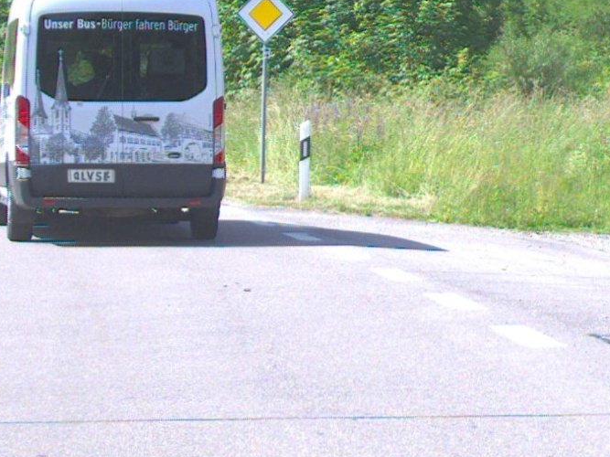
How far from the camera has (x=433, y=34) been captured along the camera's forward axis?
54.1 meters

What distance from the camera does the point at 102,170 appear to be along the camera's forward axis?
28.4 metres

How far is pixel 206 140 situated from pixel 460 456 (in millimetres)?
15894

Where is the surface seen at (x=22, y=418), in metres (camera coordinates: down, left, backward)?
(0.86, 1.29, -14.43)

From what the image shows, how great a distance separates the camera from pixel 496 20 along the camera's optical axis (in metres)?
59.7

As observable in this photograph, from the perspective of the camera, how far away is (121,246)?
95.0 feet

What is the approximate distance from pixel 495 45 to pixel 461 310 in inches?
1351

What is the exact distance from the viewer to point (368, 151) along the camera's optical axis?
151ft

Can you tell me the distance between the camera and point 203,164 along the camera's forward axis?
93.6 feet

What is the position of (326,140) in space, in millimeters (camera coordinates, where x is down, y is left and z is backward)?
(-1300, -331, -46584)

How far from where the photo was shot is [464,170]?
130 ft

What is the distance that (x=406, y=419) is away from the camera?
14.4 m

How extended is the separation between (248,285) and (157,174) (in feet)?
17.3

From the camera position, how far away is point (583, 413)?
1444 cm

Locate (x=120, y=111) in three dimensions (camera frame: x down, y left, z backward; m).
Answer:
(-1.05, 1.67, -28.49)
